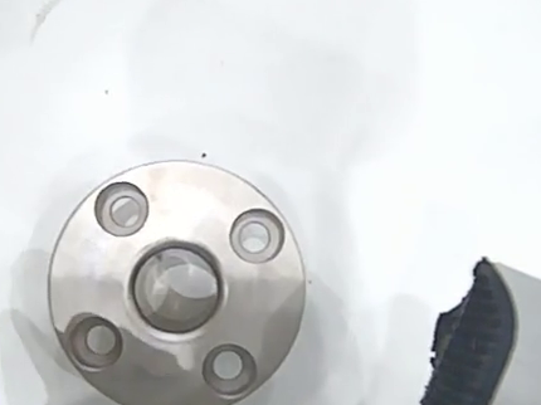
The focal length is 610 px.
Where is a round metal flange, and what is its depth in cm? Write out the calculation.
Location: (178, 274)
Opposite edges: (49, 288), (303, 288)
Apparent span = 303 − 49 = 254 px
Actual span ≈ 5.5 cm
Distance = focal length × actual span / apparent span = 610 × 5.5 / 254 = 13.2 cm
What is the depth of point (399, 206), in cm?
15.2
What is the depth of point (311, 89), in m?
0.15
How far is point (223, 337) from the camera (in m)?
0.13
